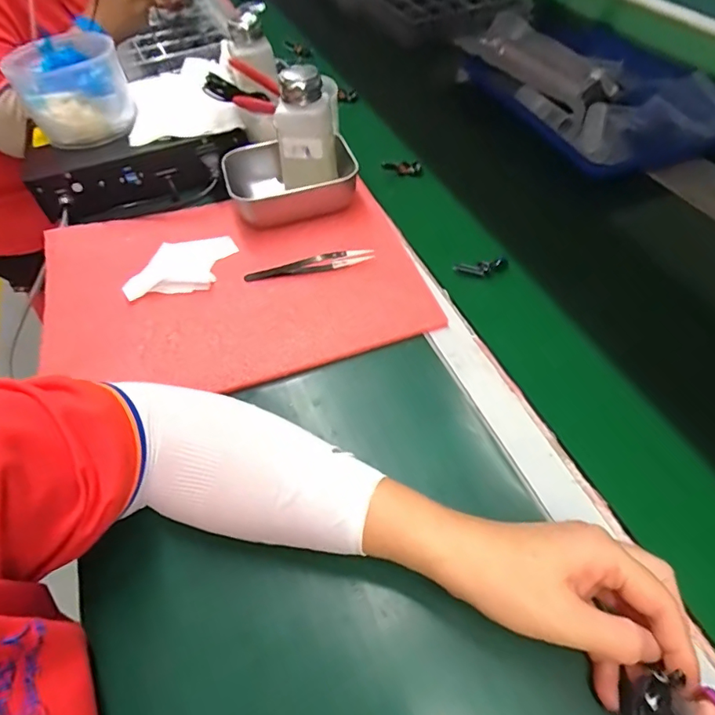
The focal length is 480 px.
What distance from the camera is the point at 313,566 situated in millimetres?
302

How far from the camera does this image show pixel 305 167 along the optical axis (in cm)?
49.3

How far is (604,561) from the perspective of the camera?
0.243 m

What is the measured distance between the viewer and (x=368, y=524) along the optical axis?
0.271m

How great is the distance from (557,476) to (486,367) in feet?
0.333

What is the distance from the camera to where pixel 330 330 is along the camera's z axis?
421 millimetres

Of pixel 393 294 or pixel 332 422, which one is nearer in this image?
pixel 332 422

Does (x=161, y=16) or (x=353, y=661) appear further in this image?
(x=161, y=16)

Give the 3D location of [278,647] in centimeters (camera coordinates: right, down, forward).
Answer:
(-4.8, 17.7, 29.4)

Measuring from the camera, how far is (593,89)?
61.8 cm

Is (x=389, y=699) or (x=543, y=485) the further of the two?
(x=543, y=485)

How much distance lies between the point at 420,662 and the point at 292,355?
0.238 m

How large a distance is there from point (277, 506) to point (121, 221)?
1.262 feet

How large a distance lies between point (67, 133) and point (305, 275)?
0.312 meters

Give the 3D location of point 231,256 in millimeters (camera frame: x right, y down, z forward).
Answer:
(-126, -101, 483)

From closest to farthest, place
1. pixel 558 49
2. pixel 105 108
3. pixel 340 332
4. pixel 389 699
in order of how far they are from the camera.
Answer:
pixel 389 699
pixel 340 332
pixel 105 108
pixel 558 49

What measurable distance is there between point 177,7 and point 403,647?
1.014 metres

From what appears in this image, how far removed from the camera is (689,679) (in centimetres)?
22.9

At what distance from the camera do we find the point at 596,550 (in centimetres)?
24.5

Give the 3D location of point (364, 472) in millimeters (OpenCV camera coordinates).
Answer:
(5, 70, 291)

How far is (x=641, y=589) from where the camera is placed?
24.0 centimetres

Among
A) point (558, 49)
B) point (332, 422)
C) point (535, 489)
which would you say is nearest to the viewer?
point (535, 489)

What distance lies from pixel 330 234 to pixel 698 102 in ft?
1.645
